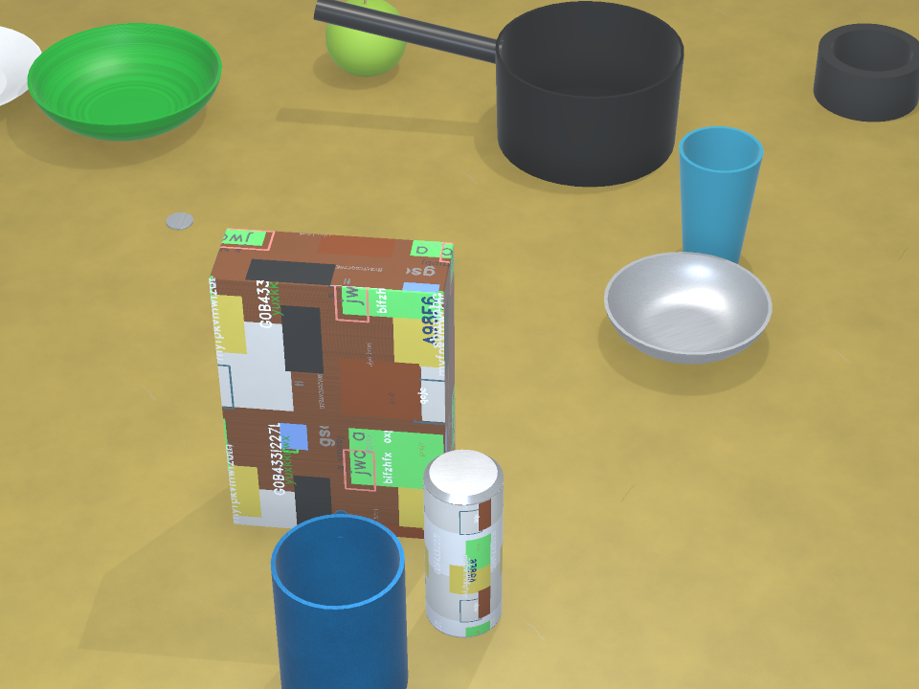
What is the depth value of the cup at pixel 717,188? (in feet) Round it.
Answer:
5 ft
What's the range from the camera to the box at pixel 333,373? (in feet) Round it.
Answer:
5 ft
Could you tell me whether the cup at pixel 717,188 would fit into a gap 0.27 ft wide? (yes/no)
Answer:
Yes
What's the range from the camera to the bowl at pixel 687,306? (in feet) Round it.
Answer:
6 ft
